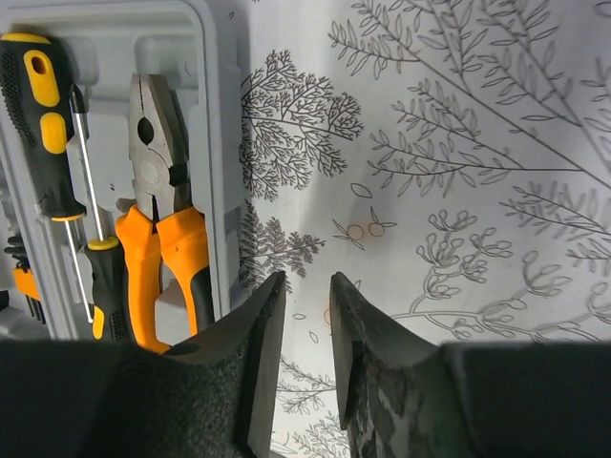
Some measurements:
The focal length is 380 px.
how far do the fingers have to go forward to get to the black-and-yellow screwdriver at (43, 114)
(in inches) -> 2.6 inches
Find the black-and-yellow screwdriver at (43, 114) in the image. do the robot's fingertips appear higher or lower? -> lower
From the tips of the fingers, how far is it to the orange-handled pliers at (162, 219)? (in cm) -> 6.9 centimeters
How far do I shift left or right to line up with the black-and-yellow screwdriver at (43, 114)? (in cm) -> 11.9 centimeters to the left
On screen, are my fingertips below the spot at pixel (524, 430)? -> no
